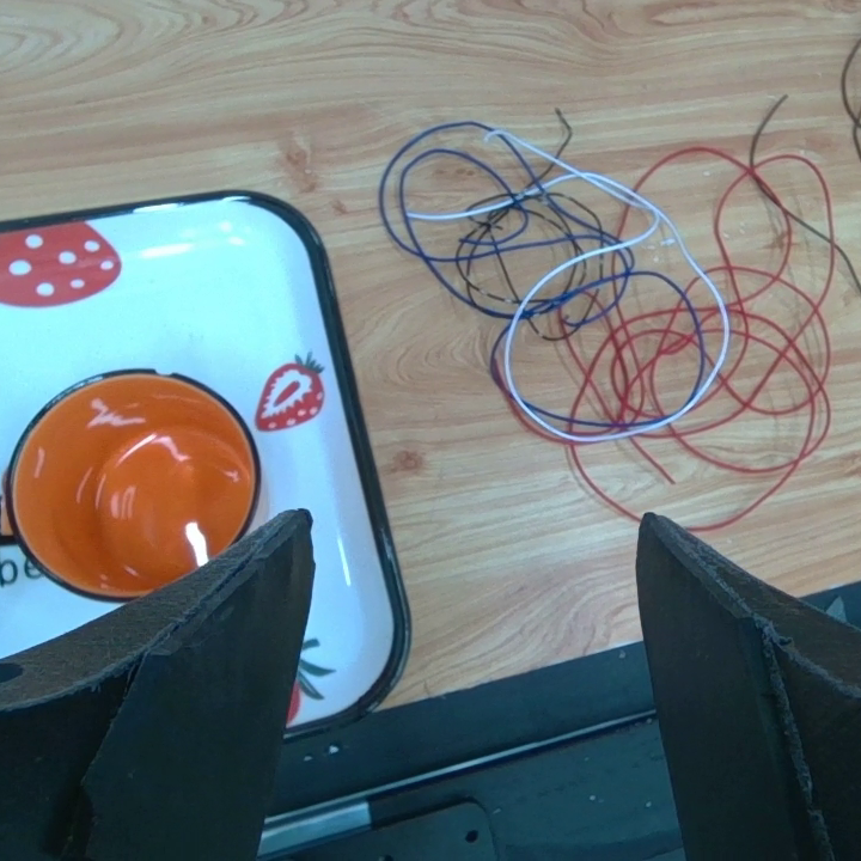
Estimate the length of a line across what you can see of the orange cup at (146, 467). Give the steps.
Real size ≈ 8.7 cm
Edge pixels: (43, 569), (218, 396)
Size in the image = √((218 − 43)² + (569 − 396)²) = 246 px
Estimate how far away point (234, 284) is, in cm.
39.2
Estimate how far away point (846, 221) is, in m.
0.473
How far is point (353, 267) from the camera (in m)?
0.411
